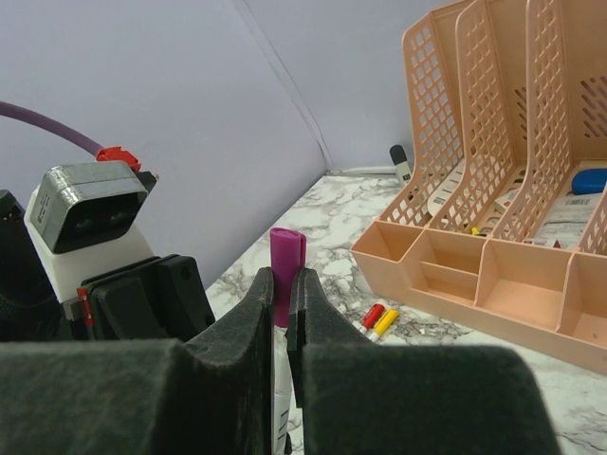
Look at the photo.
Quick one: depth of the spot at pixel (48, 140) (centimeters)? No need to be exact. Depth: 60 cm.
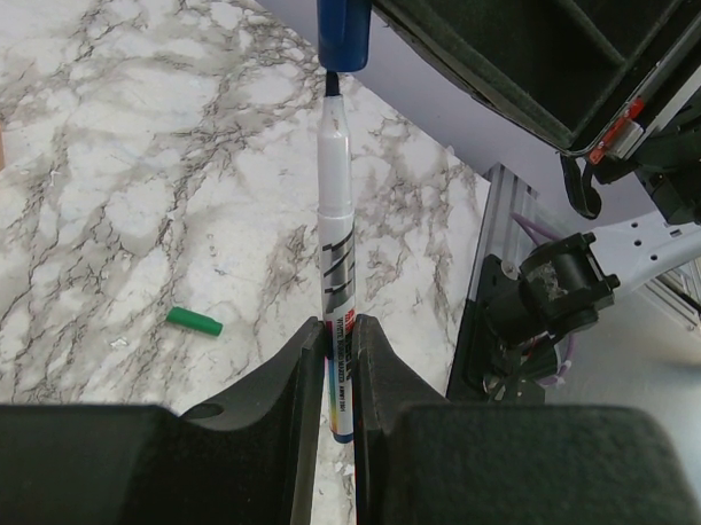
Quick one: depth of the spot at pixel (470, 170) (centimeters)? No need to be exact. Depth: 69 cm.
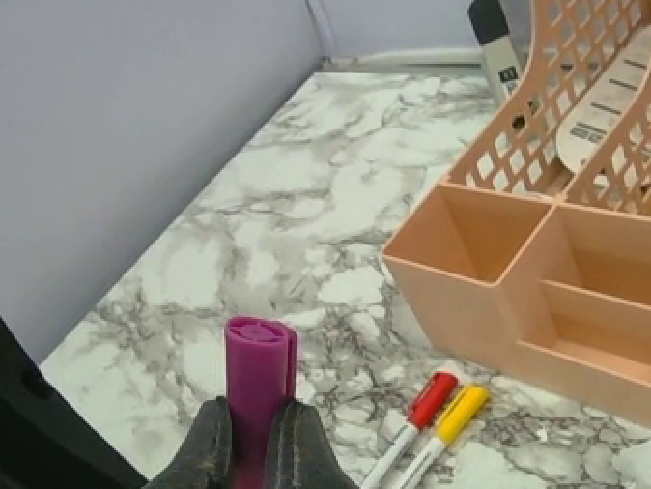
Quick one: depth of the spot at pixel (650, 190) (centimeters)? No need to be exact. Depth: 49 cm.
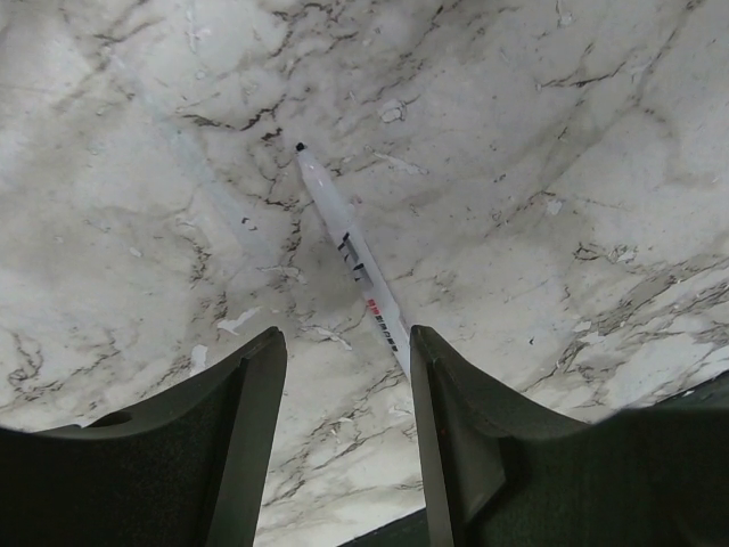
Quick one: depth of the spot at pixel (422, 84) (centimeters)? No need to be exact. Depth: 14 cm.
